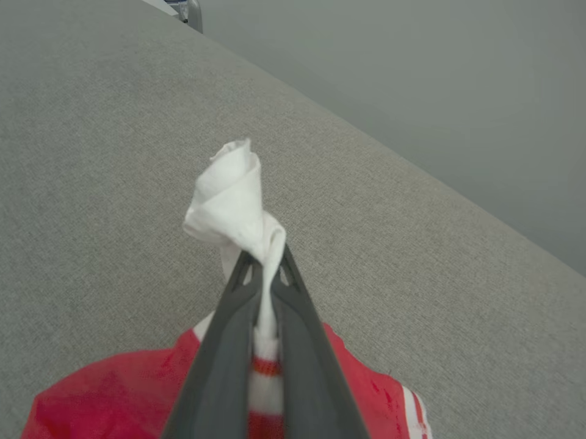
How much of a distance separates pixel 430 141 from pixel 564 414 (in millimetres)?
380

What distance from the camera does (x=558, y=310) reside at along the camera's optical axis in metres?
0.266

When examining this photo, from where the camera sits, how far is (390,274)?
0.242 m

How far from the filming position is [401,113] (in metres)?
0.501

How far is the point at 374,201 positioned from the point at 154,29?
348 millimetres

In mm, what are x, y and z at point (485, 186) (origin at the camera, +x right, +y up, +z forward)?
(284, 49, 481)

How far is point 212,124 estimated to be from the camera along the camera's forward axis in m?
0.285

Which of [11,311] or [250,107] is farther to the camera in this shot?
[250,107]

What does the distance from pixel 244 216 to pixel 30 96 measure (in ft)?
1.058

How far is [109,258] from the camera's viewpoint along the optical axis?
0.655 ft

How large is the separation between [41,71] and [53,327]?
0.279m

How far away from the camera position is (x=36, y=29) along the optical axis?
0.322 metres

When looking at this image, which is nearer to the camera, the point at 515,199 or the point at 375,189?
the point at 375,189

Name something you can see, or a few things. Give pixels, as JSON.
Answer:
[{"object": "bunched sleeve", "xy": [233, 201]}]

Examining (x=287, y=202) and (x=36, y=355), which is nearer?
(x=36, y=355)

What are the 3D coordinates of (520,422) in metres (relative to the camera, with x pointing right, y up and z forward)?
(0.147, -0.132, 0.207)

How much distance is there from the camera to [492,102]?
408mm

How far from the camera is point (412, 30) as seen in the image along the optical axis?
0.417 m
